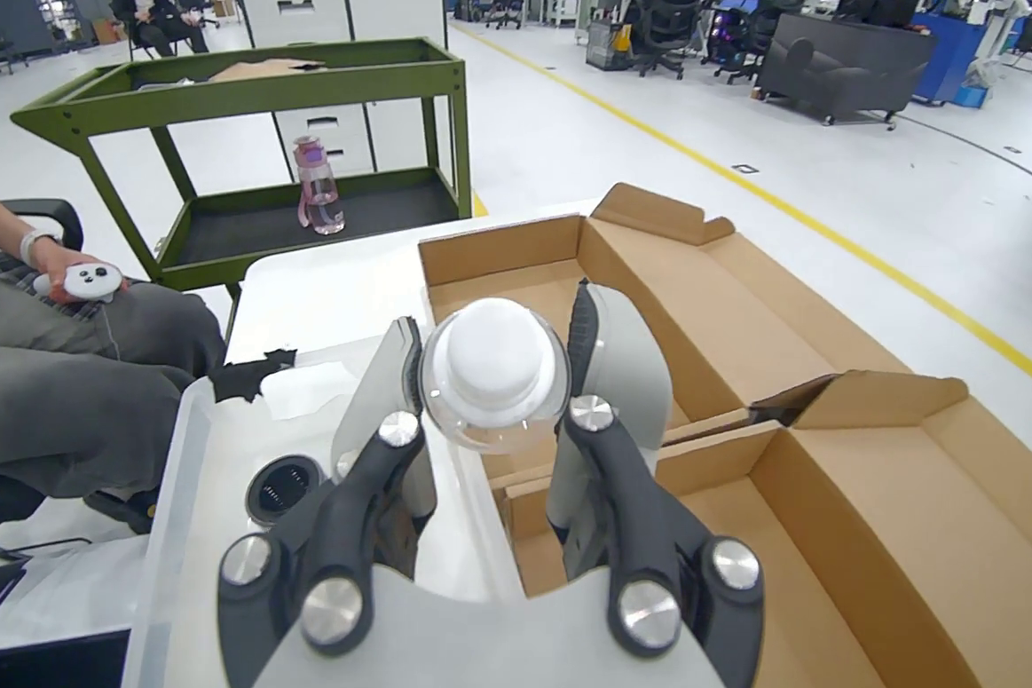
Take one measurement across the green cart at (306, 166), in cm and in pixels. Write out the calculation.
Actual size ≈ 65.9 cm
Edges: (96, 187), (468, 150)
Apparent size = √((468 − 96)² + (187 − 150)²) = 374 px
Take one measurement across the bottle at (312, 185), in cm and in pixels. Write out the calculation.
Actual size ≈ 22.2 cm
Edges: (300, 138), (325, 234)
Apparent size = √((325 − 300)² + (234 − 138)²) = 99 px
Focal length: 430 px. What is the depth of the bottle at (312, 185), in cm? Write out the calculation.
Distance from the camera = focal length × actual size ÷ apparent size = 430 × 22.2 ÷ 99 = 96.4 cm
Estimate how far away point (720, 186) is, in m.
2.081
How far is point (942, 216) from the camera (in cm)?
190.3
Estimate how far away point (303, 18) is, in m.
1.534
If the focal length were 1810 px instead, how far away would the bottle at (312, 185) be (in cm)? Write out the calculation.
Distance from the camera = focal length × actual size ÷ apparent size = 1810 × 22.2 ÷ 99 = 405.9 cm
